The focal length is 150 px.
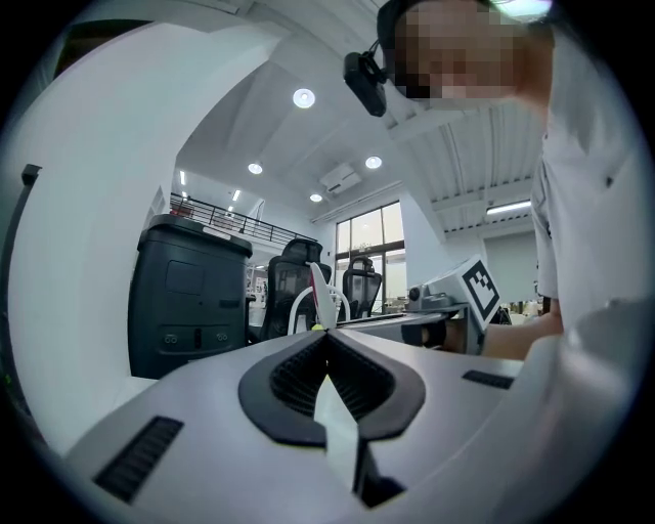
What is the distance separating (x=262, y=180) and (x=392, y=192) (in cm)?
502.2

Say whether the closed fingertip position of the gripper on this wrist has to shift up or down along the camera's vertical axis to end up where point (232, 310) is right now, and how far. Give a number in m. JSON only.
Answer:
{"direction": "down", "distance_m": 0.197}

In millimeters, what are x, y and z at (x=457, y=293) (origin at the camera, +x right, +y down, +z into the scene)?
(131, 35, 126)

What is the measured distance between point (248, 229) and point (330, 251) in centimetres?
360.5

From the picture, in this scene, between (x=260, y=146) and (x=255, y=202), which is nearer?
(x=260, y=146)

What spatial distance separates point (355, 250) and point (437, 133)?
5059mm

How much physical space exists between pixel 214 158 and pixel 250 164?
55.04 inches

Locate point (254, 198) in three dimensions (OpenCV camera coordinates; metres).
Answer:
(-2.968, -2.489, 5.730)

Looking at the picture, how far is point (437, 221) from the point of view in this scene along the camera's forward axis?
288.7 cm

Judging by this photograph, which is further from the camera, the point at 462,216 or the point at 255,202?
the point at 255,202

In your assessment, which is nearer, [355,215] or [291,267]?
[291,267]

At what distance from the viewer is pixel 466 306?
0.117m

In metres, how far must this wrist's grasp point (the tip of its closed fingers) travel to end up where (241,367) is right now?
0.071

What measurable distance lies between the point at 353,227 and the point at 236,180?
5.112 metres

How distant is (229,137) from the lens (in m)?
3.710

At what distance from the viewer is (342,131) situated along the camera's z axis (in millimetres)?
3599

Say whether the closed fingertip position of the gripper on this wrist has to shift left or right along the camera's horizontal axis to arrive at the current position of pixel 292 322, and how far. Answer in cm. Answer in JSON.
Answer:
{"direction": "left", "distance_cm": 11.0}

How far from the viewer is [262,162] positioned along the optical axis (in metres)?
4.756

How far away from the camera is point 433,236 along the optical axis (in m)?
3.995

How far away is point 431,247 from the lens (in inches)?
157.89

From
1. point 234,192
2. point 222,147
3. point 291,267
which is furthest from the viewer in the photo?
point 234,192

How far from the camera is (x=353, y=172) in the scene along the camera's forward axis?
16.285 feet

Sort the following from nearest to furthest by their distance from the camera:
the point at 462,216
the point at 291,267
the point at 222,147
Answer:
the point at 291,267, the point at 462,216, the point at 222,147

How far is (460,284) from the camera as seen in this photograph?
0.121m

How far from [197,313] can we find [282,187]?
6543 mm

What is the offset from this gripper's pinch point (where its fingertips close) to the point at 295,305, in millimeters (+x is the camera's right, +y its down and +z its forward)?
(-102, 86, 332)

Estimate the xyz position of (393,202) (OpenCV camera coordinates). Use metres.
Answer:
(2.519, -2.154, 5.392)
